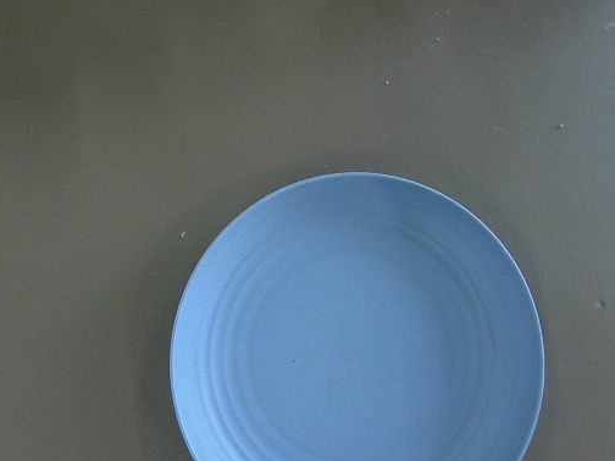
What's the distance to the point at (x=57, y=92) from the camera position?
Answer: About 14.1 in.
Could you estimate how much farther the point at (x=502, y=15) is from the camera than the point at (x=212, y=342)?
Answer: About 2.5 in.
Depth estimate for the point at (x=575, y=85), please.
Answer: About 15.8 in.
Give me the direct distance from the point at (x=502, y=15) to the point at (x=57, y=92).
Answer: About 12.0 in.
